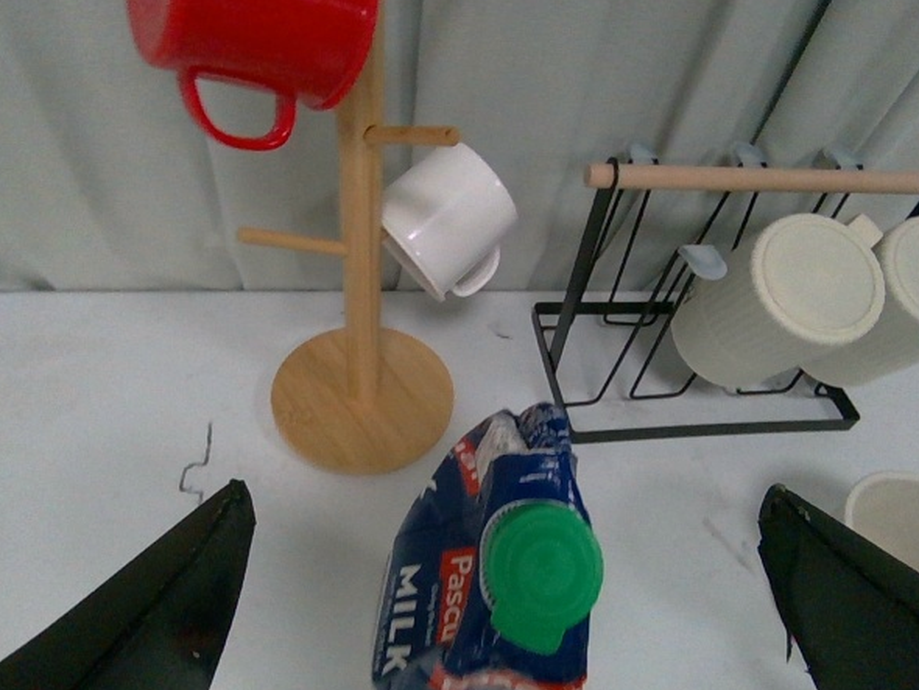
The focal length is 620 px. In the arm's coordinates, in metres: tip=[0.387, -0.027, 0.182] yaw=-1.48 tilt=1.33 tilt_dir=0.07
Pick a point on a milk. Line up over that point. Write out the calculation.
Milk: pixel (477, 600)
Going straight down, the gripper lands at: (435, 682)
Error right in the picture ≈ 0.008 m
Error up in the picture ≈ 0.012 m
Picture right, in the arm's axes = (cos(yaw), sin(yaw)) = (cos(-1.48), sin(-1.48)) = (0.091, -0.996)
Picture up, in the arm's axes = (-sin(yaw), cos(yaw)) = (0.996, 0.091)
Move = error right · picture right + error up · picture up = 0.008 · (0.091, -0.996) + 0.012 · (0.996, 0.091) = (0.013, -0.007) m
New position = tip + move = (0.387, -0.027) + (0.013, -0.007) = (0.400, -0.034) m
Length of the move = √(0.013² + (-0.007)²) = 0.015 m
Lined up to begin with (within 0.02 m)? 0.015 < 0.02, so yes
